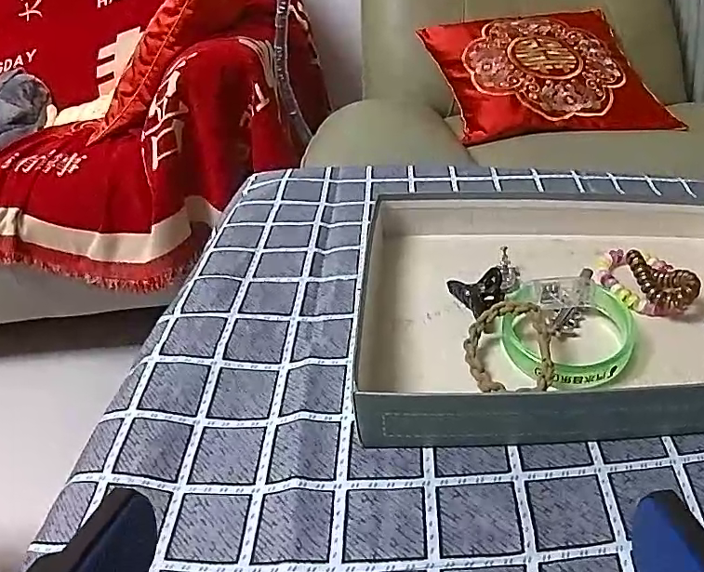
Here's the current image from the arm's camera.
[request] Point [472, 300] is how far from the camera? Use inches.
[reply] 12.6
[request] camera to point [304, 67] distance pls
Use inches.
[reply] 56.0
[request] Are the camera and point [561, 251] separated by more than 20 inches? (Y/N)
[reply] N
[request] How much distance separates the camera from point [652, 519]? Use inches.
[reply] 3.6
